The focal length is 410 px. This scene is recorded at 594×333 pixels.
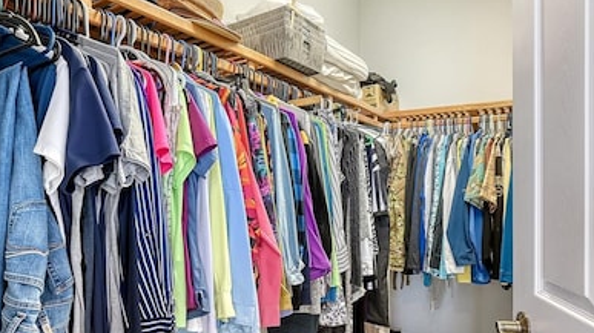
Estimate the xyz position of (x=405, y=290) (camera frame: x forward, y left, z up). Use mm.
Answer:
(3207, -858, -991)

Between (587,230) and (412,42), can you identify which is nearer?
(587,230)

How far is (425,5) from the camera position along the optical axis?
10.7 feet

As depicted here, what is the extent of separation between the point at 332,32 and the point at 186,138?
238cm

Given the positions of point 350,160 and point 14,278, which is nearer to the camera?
point 14,278

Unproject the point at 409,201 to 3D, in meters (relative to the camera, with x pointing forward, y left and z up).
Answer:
(2.62, -0.71, -0.23)

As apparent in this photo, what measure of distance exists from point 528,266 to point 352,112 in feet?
5.44

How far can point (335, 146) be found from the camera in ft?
5.62

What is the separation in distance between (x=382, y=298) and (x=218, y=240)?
126cm

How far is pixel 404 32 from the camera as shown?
335cm

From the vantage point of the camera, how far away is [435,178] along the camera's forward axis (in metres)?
2.55

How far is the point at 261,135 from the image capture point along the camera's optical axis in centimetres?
127

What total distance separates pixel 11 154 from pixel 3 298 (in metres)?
0.25

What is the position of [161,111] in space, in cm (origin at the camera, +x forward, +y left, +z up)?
(98, 33, 13)

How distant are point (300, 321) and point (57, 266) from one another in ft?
3.19

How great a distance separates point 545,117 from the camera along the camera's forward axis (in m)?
0.75

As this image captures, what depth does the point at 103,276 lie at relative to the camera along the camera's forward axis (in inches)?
29.9

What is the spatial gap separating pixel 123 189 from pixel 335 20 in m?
2.68

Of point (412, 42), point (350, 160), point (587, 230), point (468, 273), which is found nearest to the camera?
point (587, 230)

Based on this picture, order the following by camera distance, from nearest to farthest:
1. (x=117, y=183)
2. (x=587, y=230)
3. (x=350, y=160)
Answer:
(x=587, y=230) < (x=117, y=183) < (x=350, y=160)

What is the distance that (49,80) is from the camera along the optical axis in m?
0.79

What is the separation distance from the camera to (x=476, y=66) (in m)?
3.04

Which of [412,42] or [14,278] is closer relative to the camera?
[14,278]
